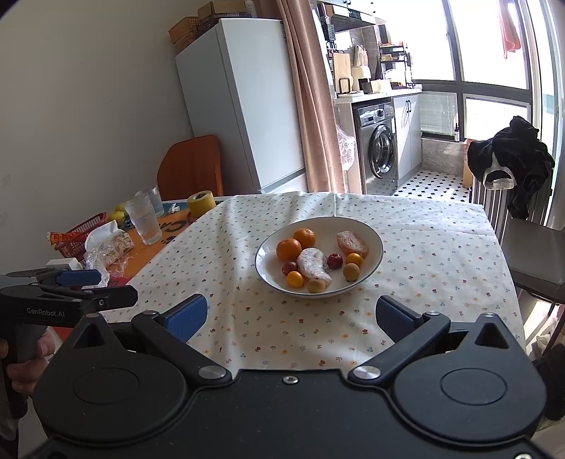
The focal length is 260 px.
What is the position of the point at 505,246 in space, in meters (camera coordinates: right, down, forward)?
(1.036, 0.062, 0.954)

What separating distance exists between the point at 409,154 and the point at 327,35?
4.697 ft

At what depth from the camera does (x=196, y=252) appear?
21.98 inches

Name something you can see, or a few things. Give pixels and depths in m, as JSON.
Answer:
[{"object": "floral tablecloth", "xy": [247, 318], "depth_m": 0.376}, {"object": "white bowl", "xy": [371, 233], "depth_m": 0.440}]

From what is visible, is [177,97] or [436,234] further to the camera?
[177,97]

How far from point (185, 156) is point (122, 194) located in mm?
425

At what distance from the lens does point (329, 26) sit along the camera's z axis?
1389 mm

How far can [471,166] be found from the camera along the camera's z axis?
1016 millimetres

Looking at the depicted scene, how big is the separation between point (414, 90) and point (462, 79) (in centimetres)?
57.3

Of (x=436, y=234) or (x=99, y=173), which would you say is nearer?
(x=436, y=234)

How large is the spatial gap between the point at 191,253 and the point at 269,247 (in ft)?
0.66

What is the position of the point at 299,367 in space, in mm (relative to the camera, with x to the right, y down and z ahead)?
(11, 163, 290)

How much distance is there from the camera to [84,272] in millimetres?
238

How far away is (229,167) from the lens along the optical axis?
1.34 meters

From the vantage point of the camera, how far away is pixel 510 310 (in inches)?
10.39

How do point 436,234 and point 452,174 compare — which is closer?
point 436,234

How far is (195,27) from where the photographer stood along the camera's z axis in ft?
3.32

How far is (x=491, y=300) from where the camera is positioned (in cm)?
29.2
